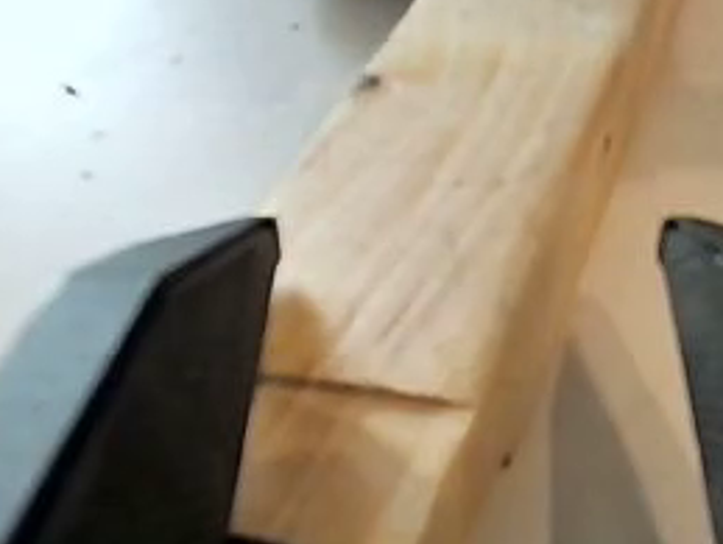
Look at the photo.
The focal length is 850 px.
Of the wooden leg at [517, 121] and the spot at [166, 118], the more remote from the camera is the spot at [166, 118].
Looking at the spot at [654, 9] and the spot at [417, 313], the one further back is the spot at [654, 9].
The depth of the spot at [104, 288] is 7.4 cm.
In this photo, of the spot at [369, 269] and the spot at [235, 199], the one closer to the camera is the spot at [369, 269].
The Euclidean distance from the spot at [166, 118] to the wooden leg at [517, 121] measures 7.4 cm.
